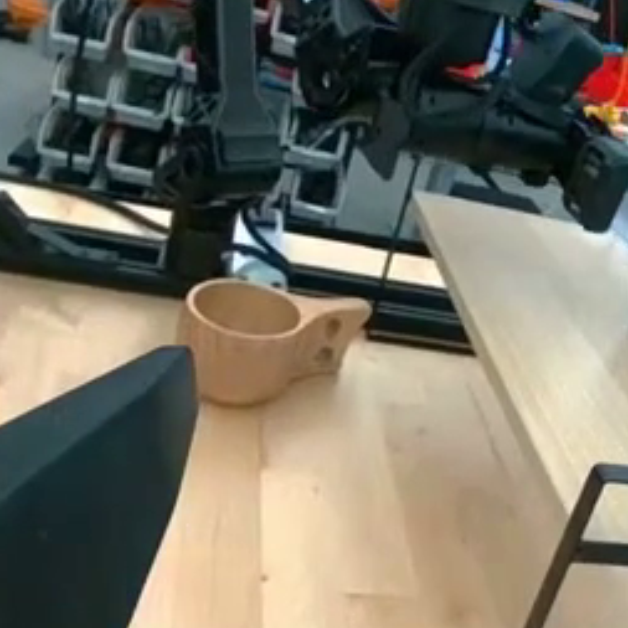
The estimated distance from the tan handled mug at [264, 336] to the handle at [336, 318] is 8.4 cm.
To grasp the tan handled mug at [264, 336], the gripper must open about 7.9 cm.
